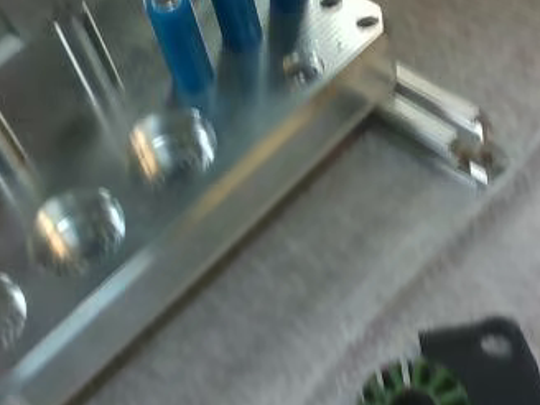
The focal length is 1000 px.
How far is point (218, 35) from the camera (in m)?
0.45
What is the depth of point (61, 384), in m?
0.39
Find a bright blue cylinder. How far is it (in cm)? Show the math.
Pixel: (170, 10)
Opposite edges: (161, 45), (199, 31)
Apparent span = sqrt((199 - 161)**2 + (45 - 31)**2) = 40 px
Actual span ~ 1.7 cm
Distance from the camera = focal length * actual span / apparent span = 1000 * 1.7 / 40 = 42.5 cm
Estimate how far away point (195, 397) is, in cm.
41.6
